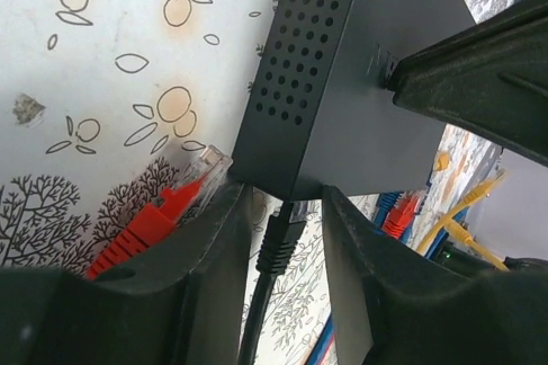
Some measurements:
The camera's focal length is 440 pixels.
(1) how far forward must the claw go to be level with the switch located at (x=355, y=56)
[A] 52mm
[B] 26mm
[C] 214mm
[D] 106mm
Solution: B
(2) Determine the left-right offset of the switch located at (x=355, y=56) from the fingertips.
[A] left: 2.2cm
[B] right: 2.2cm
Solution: B
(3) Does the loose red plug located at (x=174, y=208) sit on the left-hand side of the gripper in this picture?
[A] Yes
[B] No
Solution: A
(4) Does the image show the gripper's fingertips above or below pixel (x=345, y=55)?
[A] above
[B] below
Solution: B
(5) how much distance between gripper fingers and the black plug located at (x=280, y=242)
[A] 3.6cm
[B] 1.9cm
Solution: B
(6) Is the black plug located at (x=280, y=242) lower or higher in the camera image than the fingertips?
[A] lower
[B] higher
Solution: A
